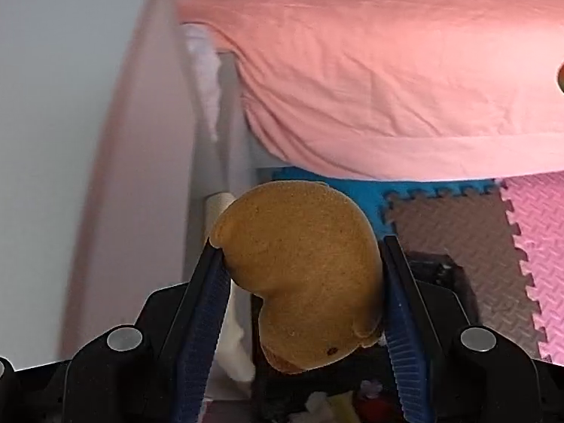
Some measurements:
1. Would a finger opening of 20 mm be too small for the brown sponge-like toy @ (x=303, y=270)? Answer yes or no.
yes
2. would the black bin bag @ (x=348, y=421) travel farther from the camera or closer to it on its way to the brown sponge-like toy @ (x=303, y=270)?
closer
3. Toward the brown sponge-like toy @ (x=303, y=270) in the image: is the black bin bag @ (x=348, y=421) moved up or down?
up
